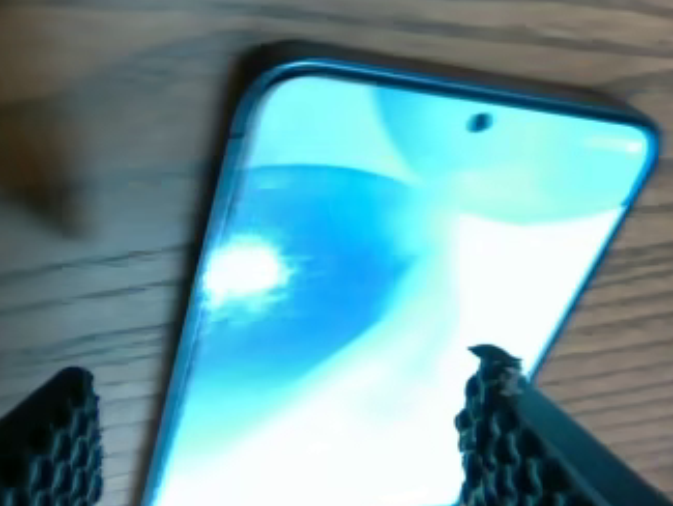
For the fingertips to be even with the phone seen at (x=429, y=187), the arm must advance 0.03 m.
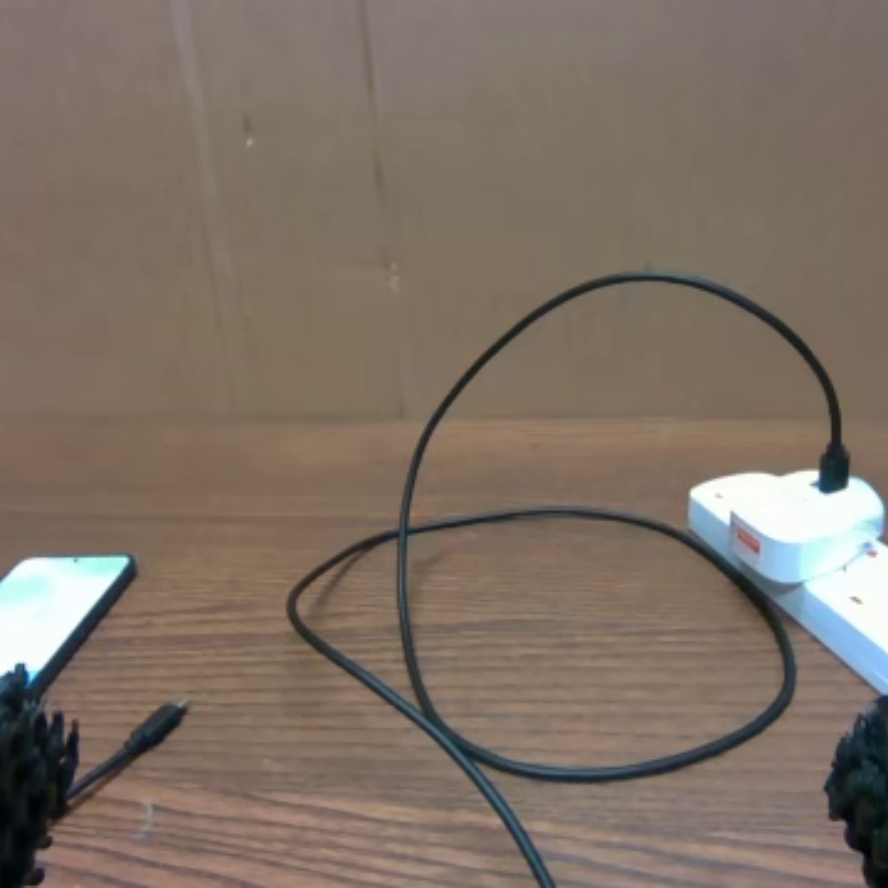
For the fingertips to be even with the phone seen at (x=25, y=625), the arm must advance 0.27 m.
